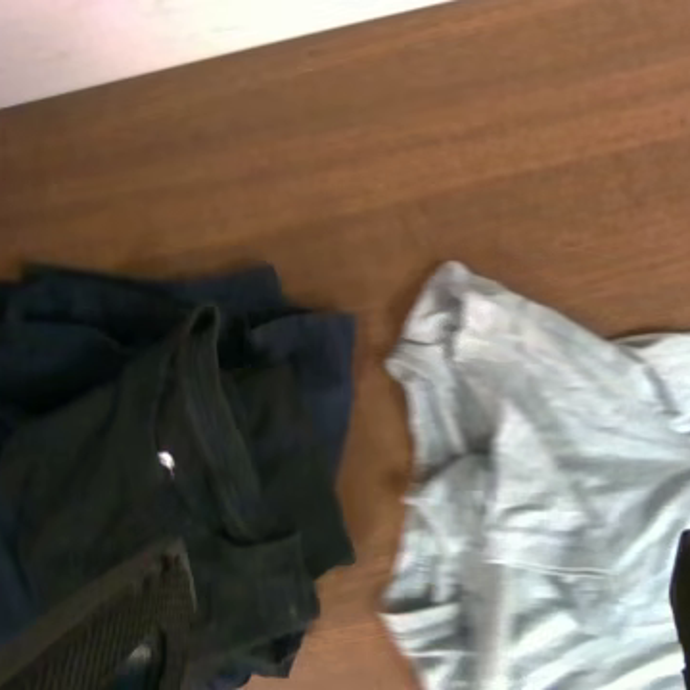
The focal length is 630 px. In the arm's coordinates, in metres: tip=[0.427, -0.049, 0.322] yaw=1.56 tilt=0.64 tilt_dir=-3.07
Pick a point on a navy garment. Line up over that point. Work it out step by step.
Navy garment: at (33, 342)
Spot straight below the gripper: (464, 484)
Offset right in the image ≈ -0.273 m
Offset up in the image ≈ 0.087 m
Image right, in the arm's axes = (cos(yaw), sin(yaw)) = (cos(1.56), sin(1.56)) = (0.011, 1.000)
Image up, in the arm's axes = (-sin(yaw), cos(yaw)) = (-1.000, 0.011)
Move = offset right × image right + offset up × image up = -0.273 × (0.011, 1.000) + 0.087 × (-1.000, 0.011) = (-0.090, -0.272) m
New position = tip + move = (0.427, -0.049) + (-0.090, -0.272) = (0.337, -0.321) m
Length of the move = √((-0.090)² + (-0.272)²) = 0.287 m
Lined up before the move (within 0.02 m)? 0.287 ≥ 0.02, so no
